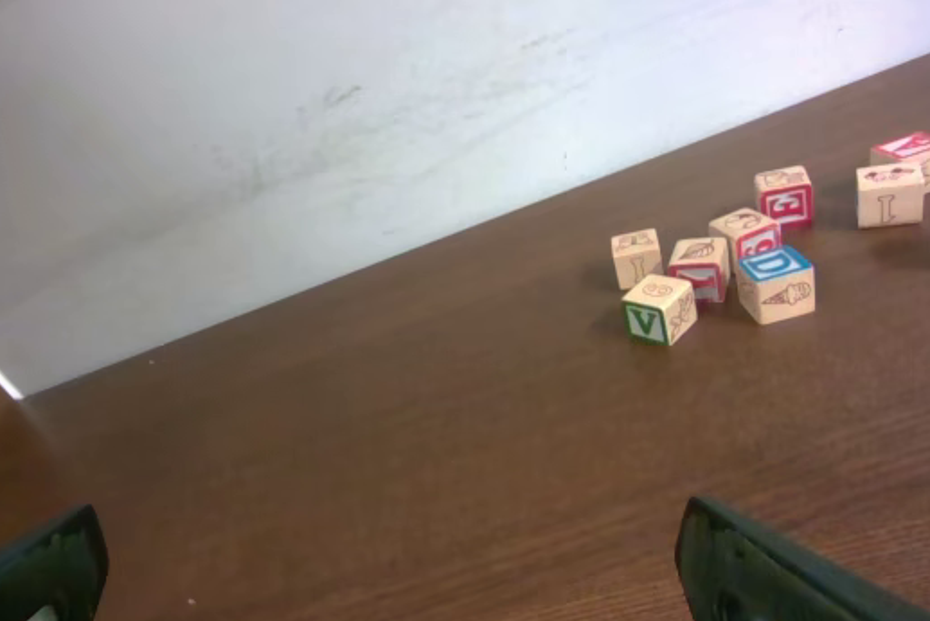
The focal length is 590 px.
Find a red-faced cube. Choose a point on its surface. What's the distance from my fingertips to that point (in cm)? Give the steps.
Where the fingertips would meet: at (389, 532), depth: about 9.5 cm
Red-faced cube: at (783, 189), depth: about 39.3 cm
Ahead = object depth - fingertip depth = 39.3 - 9.5 = 29.8 cm
Right of the fingertips: about 26.5 cm
Down from the fingertips: about -12.6 cm
Distance = sqrt(ahead^2 + right^2 + down^2) = sqrt(29.8^2 + 26.5^2 + (-12.6)^2) = 41.8 cm
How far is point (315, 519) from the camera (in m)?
0.350
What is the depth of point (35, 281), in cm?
64.5
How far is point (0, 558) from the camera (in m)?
0.072
